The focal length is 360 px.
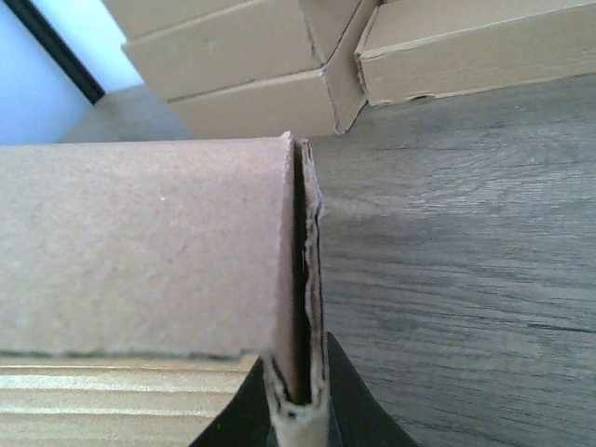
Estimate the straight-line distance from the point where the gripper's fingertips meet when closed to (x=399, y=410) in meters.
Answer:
0.10

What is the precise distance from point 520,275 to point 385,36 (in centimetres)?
22.8

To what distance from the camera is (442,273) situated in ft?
0.68

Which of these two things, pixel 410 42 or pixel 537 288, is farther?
pixel 410 42

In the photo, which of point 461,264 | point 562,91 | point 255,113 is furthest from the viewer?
point 255,113

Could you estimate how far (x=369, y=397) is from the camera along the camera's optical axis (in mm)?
63

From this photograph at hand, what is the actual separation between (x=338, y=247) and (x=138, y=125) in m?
0.42

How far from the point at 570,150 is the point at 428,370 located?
170 mm

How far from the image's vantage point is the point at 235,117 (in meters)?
0.36

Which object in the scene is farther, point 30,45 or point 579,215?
point 30,45

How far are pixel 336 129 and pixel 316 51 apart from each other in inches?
2.73

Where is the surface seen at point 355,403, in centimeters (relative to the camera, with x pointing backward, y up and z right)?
(-6.0, -3.0, 1.0)

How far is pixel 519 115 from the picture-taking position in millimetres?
266

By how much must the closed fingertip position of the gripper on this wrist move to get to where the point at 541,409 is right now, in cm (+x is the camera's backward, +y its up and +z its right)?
(-5.5, -4.3, 10.1)

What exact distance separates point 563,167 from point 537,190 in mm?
24

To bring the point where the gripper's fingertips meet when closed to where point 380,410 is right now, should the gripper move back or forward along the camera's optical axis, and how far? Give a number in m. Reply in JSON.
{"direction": "back", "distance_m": 0.038}

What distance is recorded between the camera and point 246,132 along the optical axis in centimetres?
37.2

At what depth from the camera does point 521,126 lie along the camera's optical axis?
0.26 meters

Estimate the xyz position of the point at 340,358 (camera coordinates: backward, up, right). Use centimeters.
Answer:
(-7.8, -2.9, 1.0)

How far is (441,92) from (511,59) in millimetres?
55

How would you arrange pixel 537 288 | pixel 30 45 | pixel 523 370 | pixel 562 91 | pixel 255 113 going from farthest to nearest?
1. pixel 30 45
2. pixel 255 113
3. pixel 562 91
4. pixel 537 288
5. pixel 523 370

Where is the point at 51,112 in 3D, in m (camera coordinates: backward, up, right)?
(-0.691, 0.214, -0.470)

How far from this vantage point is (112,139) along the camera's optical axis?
540mm

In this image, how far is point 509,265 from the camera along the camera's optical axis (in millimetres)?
195

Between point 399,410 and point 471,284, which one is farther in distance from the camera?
point 471,284

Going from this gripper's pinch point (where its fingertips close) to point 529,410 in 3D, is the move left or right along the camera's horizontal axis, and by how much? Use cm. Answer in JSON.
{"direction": "right", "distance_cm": 9.7}

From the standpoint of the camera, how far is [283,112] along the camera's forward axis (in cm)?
33.3
